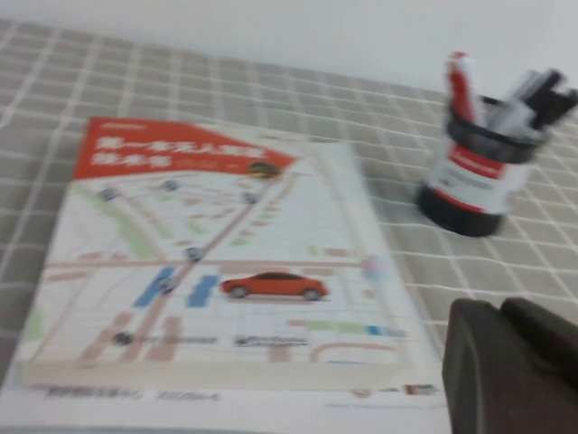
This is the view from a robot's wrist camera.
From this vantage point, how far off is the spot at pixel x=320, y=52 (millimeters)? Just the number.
757

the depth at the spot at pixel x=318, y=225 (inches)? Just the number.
13.8

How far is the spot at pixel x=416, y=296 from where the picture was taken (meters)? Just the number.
0.411

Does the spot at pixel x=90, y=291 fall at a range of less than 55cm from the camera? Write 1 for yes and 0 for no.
1

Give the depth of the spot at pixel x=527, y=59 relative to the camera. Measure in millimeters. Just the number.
802

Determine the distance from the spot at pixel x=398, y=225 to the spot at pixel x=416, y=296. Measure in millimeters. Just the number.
88

